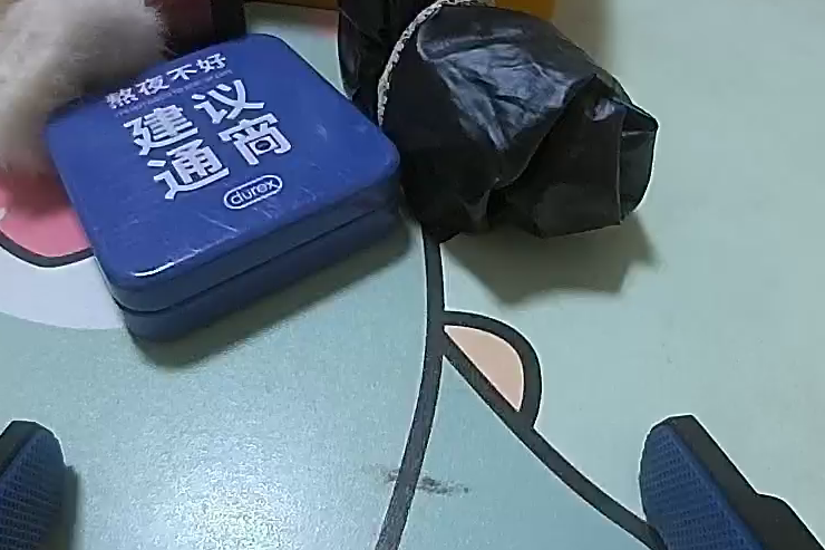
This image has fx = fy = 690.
[INFO] the blue tin width across: 2.4 inches
[INFO] distance camera to the blue tin: 5.1 inches
